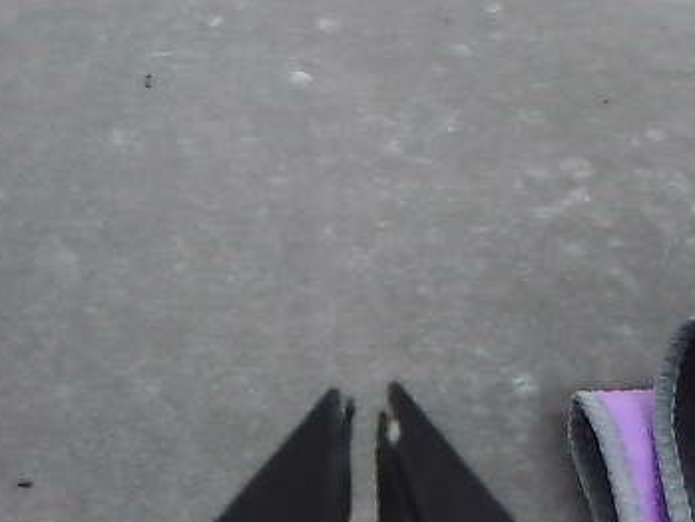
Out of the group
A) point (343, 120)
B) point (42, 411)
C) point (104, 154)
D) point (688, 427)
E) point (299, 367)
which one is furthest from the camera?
point (343, 120)

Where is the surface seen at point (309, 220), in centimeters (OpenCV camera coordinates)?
(-1.5, -1.7, 36.8)

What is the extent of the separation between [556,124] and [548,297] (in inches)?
5.59

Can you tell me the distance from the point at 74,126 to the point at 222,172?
7.8 cm

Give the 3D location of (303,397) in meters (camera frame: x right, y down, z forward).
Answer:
(-0.014, 0.043, 0.288)

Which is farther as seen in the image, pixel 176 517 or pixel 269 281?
pixel 269 281

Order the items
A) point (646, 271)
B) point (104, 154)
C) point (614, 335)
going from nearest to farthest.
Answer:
point (614, 335) → point (646, 271) → point (104, 154)

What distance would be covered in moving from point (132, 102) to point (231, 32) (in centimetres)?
10.0

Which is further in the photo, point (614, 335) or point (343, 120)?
point (343, 120)

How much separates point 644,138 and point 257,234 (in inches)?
8.16

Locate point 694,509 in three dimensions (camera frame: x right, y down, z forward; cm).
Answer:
(8.8, 6.2, 23.3)

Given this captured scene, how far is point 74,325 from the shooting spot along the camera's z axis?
0.308 m

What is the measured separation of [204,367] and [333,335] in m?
0.046

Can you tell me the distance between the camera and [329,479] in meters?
0.100

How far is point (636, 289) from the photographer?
0.344 m

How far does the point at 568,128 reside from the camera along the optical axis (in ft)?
1.469

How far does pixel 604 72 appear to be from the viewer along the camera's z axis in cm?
50.4

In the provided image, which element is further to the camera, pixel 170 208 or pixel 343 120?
pixel 343 120

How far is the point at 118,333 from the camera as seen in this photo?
30.6cm

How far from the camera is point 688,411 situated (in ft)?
0.812

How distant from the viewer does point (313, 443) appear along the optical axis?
0.108 metres

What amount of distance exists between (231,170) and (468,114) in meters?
0.131

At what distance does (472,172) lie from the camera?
407 mm
